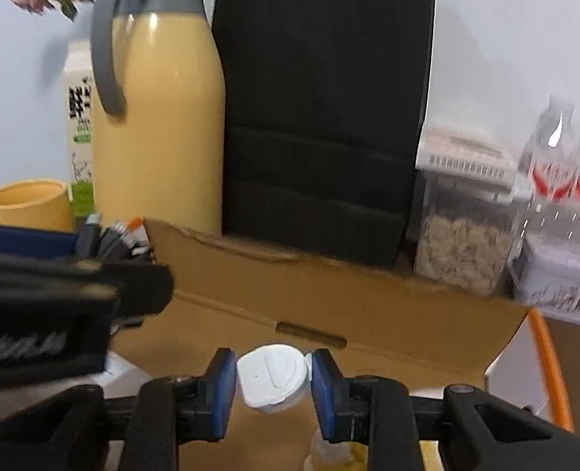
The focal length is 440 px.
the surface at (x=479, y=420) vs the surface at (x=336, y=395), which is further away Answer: the surface at (x=336, y=395)
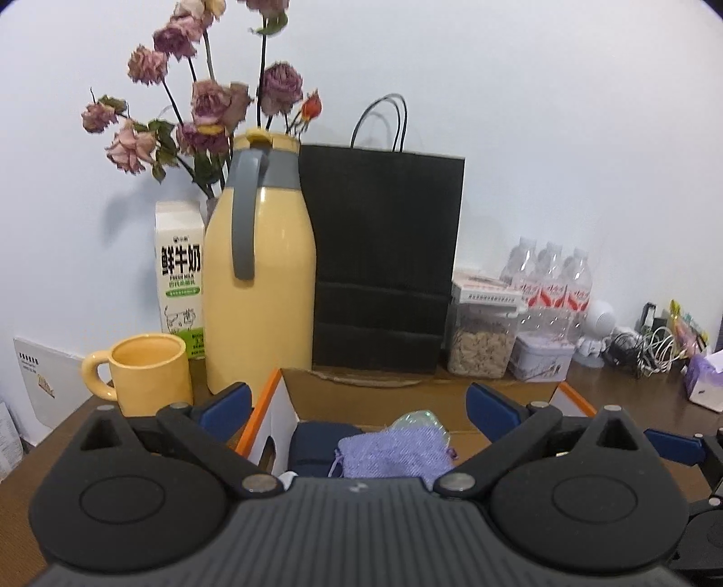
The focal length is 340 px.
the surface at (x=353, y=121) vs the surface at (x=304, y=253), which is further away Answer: the surface at (x=353, y=121)
